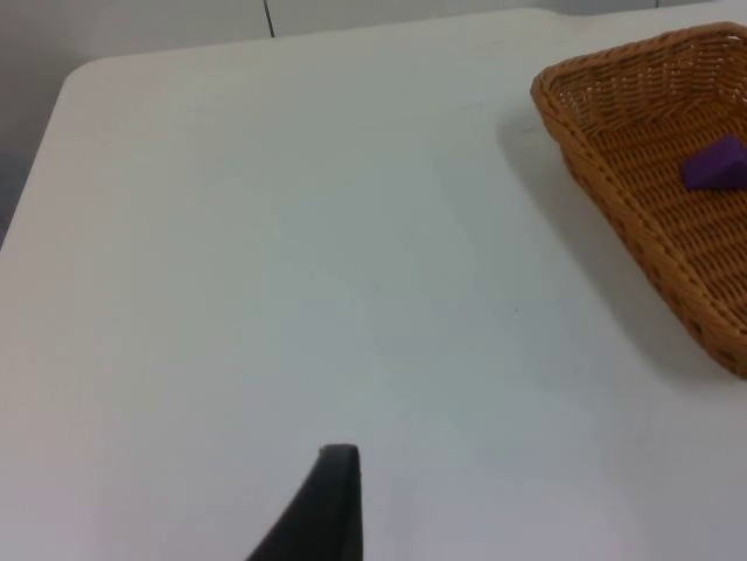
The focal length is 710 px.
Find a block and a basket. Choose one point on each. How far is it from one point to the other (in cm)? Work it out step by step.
Block: pixel (717, 167), depth ~ 52.4 cm
Basket: pixel (606, 177), depth ~ 48.6 cm
Offset in the image plane ~ 9.3 cm
Depth offset = 52.4 - 48.6 = 3.8 cm
Straight-line distance = sqrt(offset in the image plane**2 + depth offset**2) = sqrt(9.3**2 + 3.8**2) = 10.0 cm
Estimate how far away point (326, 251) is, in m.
0.54
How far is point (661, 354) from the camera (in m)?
0.46
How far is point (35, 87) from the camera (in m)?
0.77
